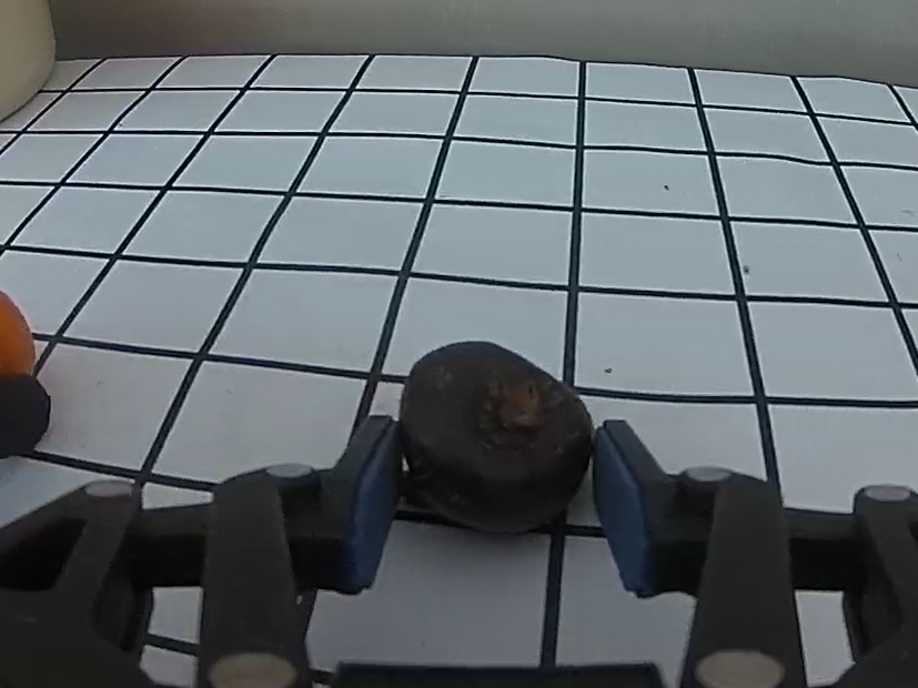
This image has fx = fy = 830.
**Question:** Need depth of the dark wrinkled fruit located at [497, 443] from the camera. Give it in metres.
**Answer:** Maybe 0.133 metres.

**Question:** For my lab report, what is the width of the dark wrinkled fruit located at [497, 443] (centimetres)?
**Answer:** The dark wrinkled fruit located at [497, 443]: about 3.4 centimetres.

